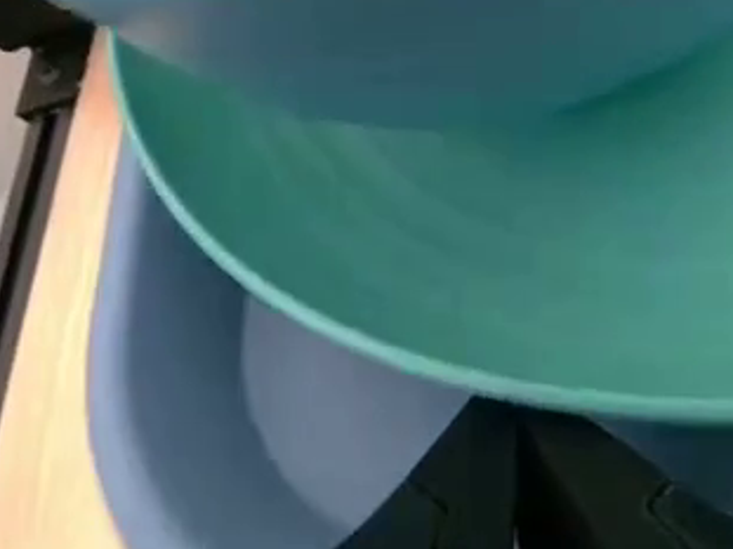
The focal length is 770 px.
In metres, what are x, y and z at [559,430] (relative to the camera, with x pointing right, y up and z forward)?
(0.022, -0.018, 0.087)

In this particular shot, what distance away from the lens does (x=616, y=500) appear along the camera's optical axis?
6.8 centimetres

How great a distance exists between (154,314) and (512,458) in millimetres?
102

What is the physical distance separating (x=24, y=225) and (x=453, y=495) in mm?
187

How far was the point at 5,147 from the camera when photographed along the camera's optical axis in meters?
1.800

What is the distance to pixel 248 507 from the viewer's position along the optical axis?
13.8 cm

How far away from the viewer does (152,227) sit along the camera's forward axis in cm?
17.1

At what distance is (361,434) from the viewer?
14.1 cm

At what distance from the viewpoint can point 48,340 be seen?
19.4cm

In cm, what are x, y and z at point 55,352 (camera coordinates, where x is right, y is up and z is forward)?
(-7.5, -1.9, 19.1)

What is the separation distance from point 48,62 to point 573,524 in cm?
22.3

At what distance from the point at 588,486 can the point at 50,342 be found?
0.514 ft

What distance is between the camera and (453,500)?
0.227ft

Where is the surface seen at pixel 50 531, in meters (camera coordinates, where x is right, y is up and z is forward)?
(-0.069, -0.056, 0.171)

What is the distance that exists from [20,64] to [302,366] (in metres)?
1.992

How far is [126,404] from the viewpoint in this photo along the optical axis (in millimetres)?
150

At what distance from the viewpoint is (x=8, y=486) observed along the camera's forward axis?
0.596 feet

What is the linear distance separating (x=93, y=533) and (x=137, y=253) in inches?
2.36
